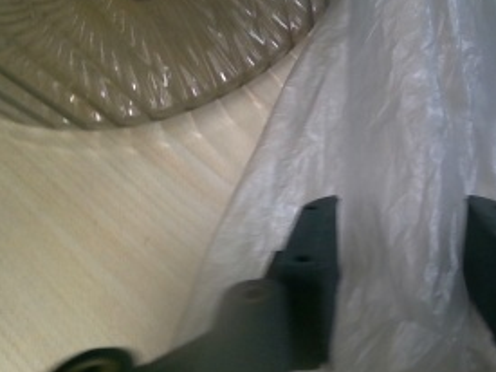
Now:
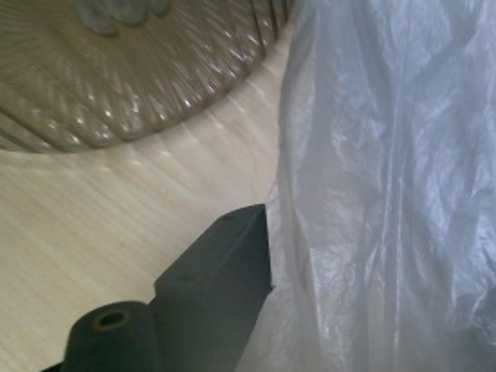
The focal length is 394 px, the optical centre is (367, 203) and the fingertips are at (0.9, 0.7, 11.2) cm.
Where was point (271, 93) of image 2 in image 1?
[316, 68]
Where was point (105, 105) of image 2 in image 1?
[131, 78]
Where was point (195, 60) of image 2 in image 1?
[234, 27]
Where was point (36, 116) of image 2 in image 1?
[56, 90]
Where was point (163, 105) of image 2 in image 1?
[196, 79]
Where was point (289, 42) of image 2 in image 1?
[346, 8]
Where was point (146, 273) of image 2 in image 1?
[172, 272]
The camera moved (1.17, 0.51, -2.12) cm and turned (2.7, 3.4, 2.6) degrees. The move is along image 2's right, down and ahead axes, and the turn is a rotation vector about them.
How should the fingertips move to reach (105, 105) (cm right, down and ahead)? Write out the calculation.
Same point in image 1: (131, 78)
Lens distortion: small
With the camera's turn undone = (131, 78) rotated by (-2.7, -3.4, -2.6) degrees = (96, 105)
Parallax in x = 96 − 105 = -9 px, too small to triangulate
Depth ≈ 14.1 cm
Right of the camera = (x − centre x) × depth / focal length = (105 − 367) × 14.1 / 394 = -9.4 cm
Down from the camera = (y − centre y) × depth / focal length = (105 − 203) × 14.1 / 394 = -3.5 cm
Offset = (right, down, depth) − fingertips = (-9.4, -3.5, 14.1) − (0.9, 0.7, 11.2) = (-10.3, -4.2, 2.9) cm
Would the fingertips close on that exact spot? no
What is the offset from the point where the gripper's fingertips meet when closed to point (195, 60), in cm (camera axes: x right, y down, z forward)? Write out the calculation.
Same point in image 1: (234, 27)
Lens distortion: small
With the camera's turn undone = (234, 27) rotated by (-2.7, -3.4, -2.6) degrees = (203, 52)
Parallax in x = 203 − 195 = 8 px, too small to triangulate
Depth ≈ 15.0 cm
Right of the camera = (x − centre x) × depth / focal length = (195 − 367) × 15.0 / 394 = -6.5 cm
Down from the camera = (y − centre y) × depth / focal length = (60 − 203) × 15.0 / 394 = -5.4 cm
Offset = (right, down, depth) − fingertips = (-6.5, -5.4, 15.0) − (0.9, 0.7, 11.2) = (-7.4, -6.1, 3.8) cm
Would the fingertips close on that exact spot? no
